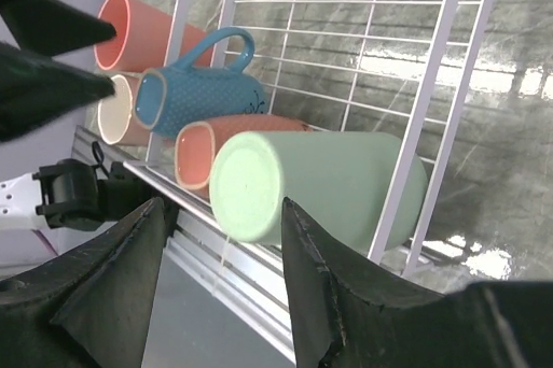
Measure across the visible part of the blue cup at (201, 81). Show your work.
Physical span ≈ 10.4 cm
Edges: (136, 101), (243, 70)
Apparent span = √((243 - 136)² + (101 - 70)²) = 111 px
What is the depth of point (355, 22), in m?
0.388
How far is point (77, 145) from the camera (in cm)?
84.7
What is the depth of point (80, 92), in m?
0.275
